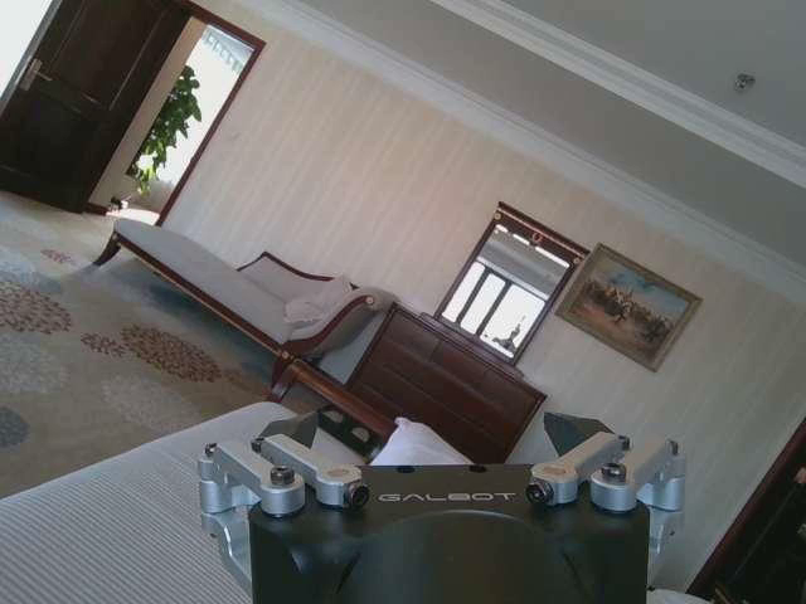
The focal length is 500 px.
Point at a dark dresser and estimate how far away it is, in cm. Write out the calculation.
Pixel: (423, 374)
Edge pixels: (371, 344), (521, 434)
Size in the image = √((521 − 371)² + (434 − 344)²) = 175 px
Real size ≈ 113.1 cm
Distance = focal length × real size ÷ size in the image = 500 × 113.1 ÷ 175 = 323.1 cm
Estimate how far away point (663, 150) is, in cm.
290.2
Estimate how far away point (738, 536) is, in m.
3.258
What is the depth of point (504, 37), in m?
2.690
